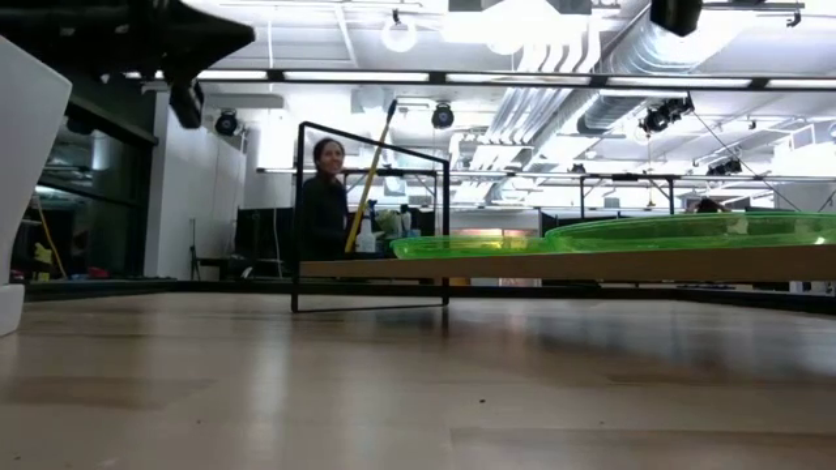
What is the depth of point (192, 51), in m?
0.393
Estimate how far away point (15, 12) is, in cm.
35.2
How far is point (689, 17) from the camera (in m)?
0.426
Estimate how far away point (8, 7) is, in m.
0.355
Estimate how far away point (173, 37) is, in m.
0.367
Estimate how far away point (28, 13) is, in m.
0.353
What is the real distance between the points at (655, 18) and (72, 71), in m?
0.582
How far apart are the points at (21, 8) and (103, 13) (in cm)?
6.5
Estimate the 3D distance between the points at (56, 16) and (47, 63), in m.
0.041
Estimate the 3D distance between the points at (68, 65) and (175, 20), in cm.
9.9
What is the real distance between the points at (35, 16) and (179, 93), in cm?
11.8
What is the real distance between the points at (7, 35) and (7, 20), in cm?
1.3
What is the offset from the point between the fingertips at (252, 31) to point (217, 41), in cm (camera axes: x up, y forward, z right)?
-1.6, -1.6, -2.6
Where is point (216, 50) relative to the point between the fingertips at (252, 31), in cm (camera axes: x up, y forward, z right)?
-2.1, -1.0, -3.0
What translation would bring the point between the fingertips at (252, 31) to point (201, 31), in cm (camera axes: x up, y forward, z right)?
-1.4, -2.9, -3.4
